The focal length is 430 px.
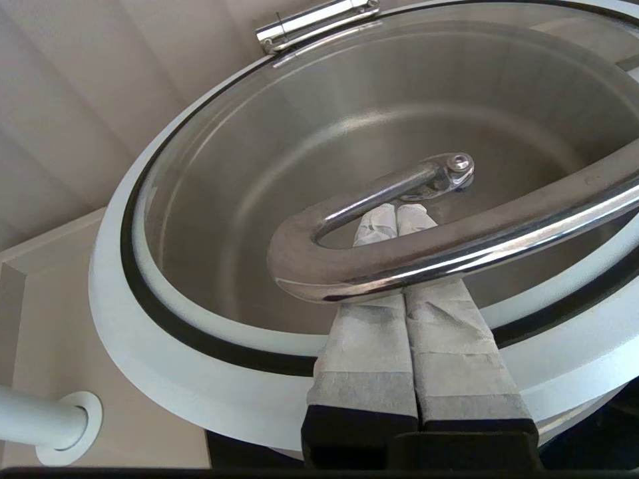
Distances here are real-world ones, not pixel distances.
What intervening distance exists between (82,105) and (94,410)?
0.883 feet

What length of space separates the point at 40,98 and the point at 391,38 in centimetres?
30.9

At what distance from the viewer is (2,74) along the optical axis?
0.382 meters

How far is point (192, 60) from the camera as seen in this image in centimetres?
41.5

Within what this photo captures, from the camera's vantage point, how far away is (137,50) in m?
0.395

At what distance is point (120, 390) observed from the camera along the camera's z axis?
372 mm

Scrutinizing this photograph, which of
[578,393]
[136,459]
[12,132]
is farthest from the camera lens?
[12,132]

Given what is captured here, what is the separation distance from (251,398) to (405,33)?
0.977 ft

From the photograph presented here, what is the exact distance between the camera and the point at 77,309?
44.1 centimetres

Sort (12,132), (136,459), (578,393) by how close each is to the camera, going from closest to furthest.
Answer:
1. (578,393)
2. (136,459)
3. (12,132)

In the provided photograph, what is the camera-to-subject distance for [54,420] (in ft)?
1.118

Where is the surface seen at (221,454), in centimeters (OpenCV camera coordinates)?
(-6.9, 15.2, 30.8)

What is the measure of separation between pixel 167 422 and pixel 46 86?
0.994ft

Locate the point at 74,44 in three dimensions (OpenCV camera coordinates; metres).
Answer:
(-0.203, -0.162, 0.380)

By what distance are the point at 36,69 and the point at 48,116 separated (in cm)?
4.4

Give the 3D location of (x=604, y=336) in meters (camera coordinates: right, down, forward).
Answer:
(0.076, 0.026, 0.109)

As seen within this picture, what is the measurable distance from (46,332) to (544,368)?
462 mm

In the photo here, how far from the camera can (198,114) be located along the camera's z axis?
0.306m

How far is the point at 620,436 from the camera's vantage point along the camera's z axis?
25.7 centimetres

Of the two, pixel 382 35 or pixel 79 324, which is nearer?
pixel 382 35

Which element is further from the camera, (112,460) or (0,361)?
(0,361)

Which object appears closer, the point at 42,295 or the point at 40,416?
the point at 40,416

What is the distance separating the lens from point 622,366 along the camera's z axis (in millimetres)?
105
